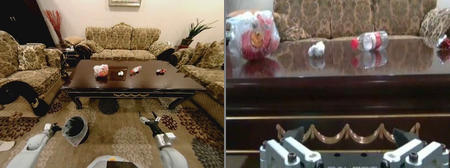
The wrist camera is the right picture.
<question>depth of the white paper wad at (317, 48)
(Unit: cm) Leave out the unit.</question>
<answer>77.1</answer>
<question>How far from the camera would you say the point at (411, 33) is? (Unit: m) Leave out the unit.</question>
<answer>2.230</answer>
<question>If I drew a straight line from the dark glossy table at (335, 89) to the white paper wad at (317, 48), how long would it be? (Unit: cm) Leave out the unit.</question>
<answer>25.3</answer>
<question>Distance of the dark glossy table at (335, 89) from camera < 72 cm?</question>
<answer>Yes</answer>
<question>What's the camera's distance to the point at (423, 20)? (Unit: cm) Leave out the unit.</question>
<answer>220.1</answer>
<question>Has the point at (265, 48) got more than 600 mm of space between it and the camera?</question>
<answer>Yes</answer>
